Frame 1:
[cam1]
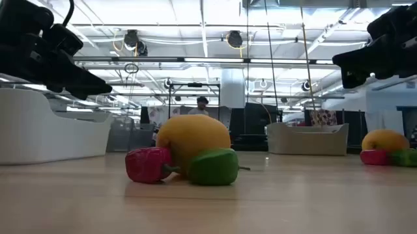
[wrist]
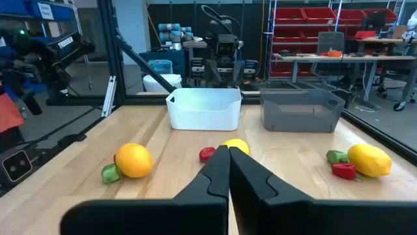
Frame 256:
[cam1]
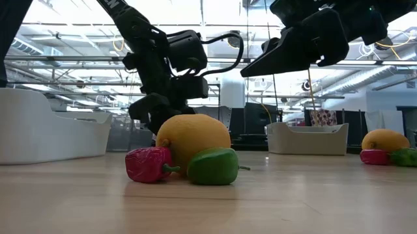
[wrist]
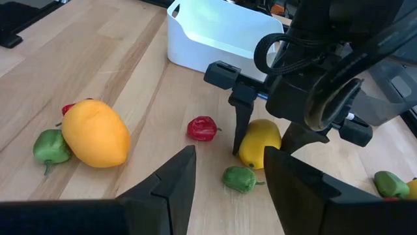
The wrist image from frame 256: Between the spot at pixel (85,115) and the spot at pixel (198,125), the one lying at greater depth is the spot at pixel (198,125).
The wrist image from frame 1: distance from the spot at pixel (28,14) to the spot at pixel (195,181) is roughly 4.1 metres
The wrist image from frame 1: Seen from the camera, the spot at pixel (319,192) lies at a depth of 0.3 metres.
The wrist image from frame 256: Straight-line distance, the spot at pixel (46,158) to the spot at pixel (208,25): 0.4 metres.
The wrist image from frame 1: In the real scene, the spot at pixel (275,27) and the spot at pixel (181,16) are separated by 1.9 metres, point to point.
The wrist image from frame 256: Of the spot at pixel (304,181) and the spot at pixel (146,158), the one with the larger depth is the spot at pixel (146,158).
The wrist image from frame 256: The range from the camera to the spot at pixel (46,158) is 0.2 metres.
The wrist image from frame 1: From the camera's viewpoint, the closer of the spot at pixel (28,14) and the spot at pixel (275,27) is the spot at pixel (28,14).
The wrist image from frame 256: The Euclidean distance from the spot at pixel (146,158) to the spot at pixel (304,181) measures 0.2 metres.
